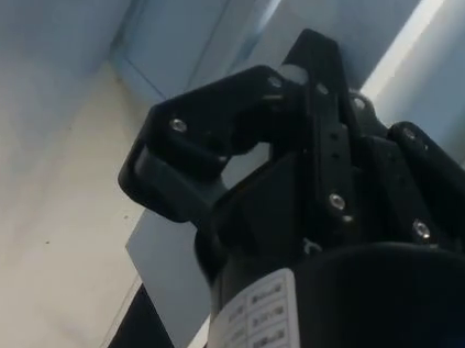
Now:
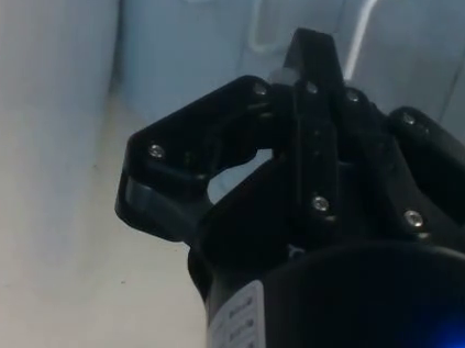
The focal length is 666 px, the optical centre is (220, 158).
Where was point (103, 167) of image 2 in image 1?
[76, 131]
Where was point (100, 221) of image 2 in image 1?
[56, 183]
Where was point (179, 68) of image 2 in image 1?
[215, 55]
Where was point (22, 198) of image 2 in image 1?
out of view
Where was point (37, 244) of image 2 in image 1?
out of view
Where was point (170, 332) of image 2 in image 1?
[80, 292]
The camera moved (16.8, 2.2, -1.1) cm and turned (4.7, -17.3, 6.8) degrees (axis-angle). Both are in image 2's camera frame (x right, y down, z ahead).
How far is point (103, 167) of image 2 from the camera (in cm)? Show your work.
Same point in image 1: (76, 131)
Lens distortion: small
Without the rotation = (76, 131) rotated by (-4.7, 17.3, -6.8) degrees = (280, 191)
Shift in x = 280 − 103 = 177 px
Pixels from centre = 280 − 220 = 60 px
Depth = (focal length × move right − pixels from centre × move ahead) / shift = (666 × 16.8 − 60 × (-1.1)) / 177 = (11188.8 − (-66)) / 177 = 11254.8 / 177 = 63.6 cm
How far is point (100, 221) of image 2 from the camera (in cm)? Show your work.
Same point in image 1: (56, 183)
Lens distortion: small
Without the rotation = (56, 183) rotated by (-4.7, 17.3, -6.8) degrees = (267, 244)
Shift in x = 267 − 100 = 167 px
Pixels from centre = 267 − 220 = 47 px
Depth = (focal length × move right − pixels from centre × move ahead) / shift = (666 × 16.8 − 47 × (-1.1)) / 167 = (11188.8 − (-51.7)) / 167 = 11240.5 / 167 = 67.3 cm
